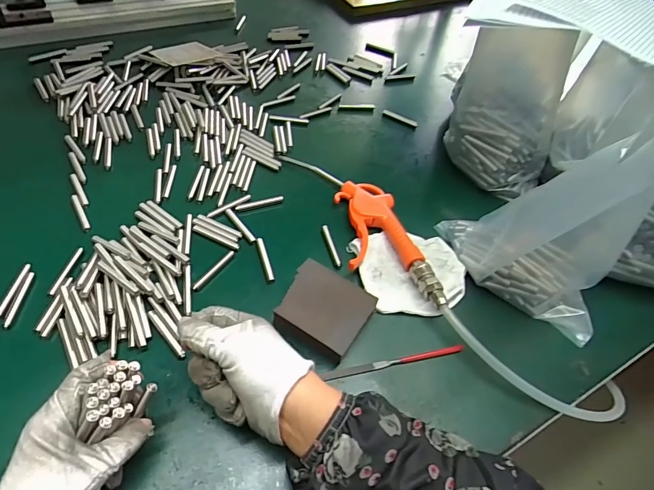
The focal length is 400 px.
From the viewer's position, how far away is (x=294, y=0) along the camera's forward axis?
0.871 meters

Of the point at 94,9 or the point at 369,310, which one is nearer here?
the point at 369,310

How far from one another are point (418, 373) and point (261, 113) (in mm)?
436

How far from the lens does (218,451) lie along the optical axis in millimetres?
313

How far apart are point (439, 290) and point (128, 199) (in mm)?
365

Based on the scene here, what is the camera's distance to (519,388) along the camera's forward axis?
368 mm

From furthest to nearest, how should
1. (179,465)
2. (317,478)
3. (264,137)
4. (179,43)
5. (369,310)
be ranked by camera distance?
(179,43), (264,137), (369,310), (179,465), (317,478)

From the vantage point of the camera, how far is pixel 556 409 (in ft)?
1.206

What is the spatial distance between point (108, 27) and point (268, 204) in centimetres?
50.7

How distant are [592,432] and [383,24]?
1.251 metres

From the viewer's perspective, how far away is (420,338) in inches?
15.94

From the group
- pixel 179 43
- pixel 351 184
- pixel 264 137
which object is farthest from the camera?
pixel 179 43

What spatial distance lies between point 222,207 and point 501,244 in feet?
1.004

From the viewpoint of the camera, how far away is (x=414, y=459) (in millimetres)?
264

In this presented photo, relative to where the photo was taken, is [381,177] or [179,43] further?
[179,43]

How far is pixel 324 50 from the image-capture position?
76.8 cm

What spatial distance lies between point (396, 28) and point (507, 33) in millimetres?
692

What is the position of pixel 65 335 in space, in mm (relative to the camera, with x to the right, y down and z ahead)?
(-235, 81, 351)

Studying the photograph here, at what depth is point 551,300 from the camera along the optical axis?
43.7 centimetres

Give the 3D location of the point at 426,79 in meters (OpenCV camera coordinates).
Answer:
(0.251, -0.424, 1.041)

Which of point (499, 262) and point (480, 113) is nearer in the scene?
point (499, 262)

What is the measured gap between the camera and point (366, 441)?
0.259m

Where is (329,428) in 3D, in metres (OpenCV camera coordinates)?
(0.001, 0.121, 0.266)
